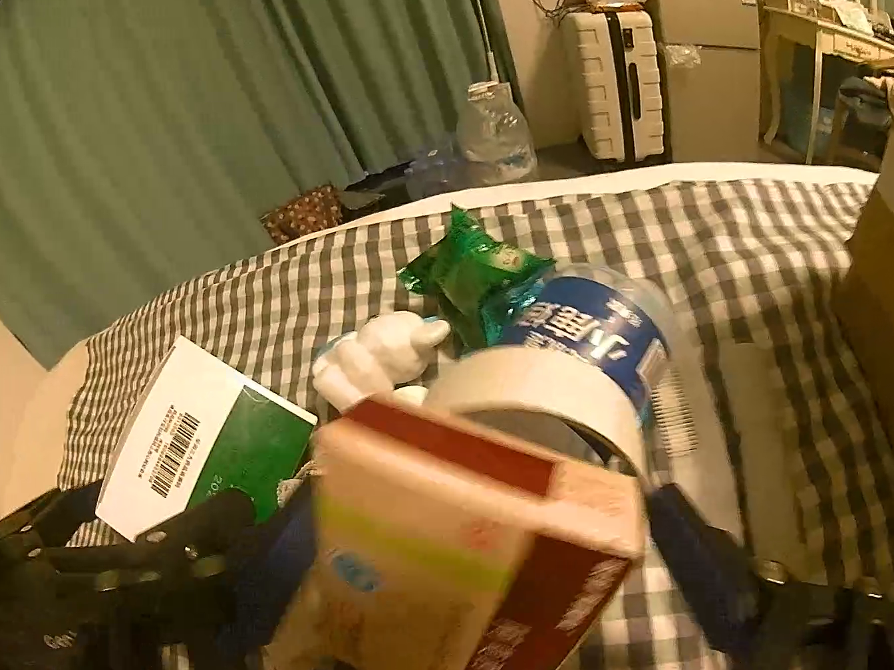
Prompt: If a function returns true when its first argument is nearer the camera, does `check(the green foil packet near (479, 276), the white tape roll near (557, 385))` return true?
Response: no

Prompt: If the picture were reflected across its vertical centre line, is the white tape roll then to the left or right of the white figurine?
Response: left

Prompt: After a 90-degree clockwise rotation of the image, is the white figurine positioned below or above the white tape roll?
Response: above

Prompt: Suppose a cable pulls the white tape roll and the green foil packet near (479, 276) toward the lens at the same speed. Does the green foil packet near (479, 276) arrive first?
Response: no

